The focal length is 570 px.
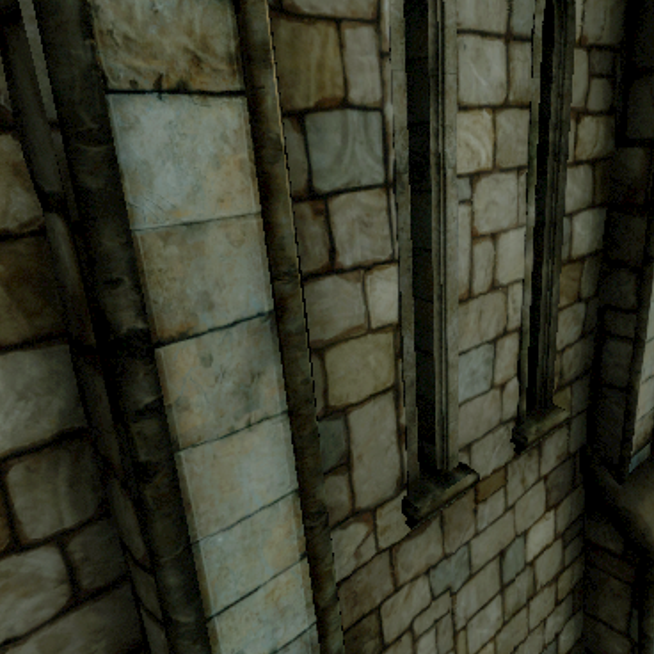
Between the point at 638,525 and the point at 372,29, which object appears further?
the point at 638,525

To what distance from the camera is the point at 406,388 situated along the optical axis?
2.65m

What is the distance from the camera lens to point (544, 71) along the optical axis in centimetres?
295

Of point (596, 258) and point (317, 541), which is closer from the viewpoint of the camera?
point (317, 541)

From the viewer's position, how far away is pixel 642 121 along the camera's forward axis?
3.21 m

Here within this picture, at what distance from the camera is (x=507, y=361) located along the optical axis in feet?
10.4

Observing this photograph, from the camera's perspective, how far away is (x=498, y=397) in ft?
10.4

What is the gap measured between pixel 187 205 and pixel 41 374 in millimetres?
641

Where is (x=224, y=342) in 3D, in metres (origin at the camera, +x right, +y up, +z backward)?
(-0.28, -0.05, -1.71)

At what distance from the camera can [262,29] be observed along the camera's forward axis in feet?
5.06

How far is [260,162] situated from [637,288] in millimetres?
2871

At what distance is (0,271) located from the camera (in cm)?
161

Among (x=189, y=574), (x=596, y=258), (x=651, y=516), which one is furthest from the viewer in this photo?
(x=651, y=516)

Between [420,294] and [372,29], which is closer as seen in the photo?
[372,29]

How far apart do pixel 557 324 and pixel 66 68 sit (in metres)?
2.94

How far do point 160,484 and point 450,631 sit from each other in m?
2.49

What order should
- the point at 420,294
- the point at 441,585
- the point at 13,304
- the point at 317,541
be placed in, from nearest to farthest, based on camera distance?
1. the point at 13,304
2. the point at 317,541
3. the point at 420,294
4. the point at 441,585

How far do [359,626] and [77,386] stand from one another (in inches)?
75.0

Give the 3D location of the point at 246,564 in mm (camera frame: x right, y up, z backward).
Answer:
(-253, -793, -1926)

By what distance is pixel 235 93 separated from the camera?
5.16ft

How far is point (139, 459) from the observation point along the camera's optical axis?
1.60 meters

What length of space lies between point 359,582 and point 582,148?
268 cm

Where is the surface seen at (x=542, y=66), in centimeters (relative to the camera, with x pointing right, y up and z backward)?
(117, 139, -296)
